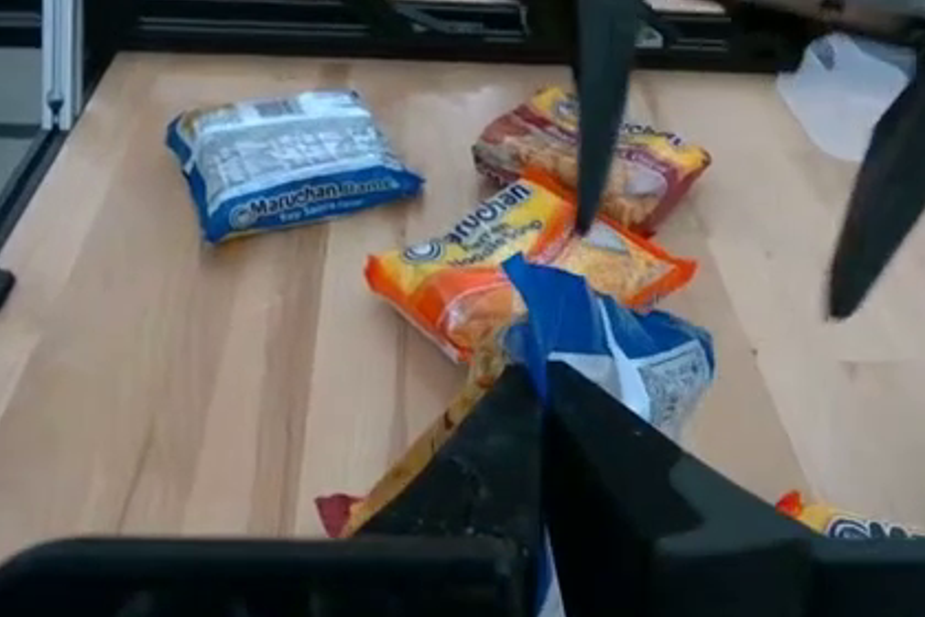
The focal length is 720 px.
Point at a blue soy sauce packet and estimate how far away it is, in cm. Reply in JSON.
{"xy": [289, 164], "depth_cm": 41.4}
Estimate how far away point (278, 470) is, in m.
0.315
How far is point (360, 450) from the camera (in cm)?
32.4
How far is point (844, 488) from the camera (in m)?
0.327
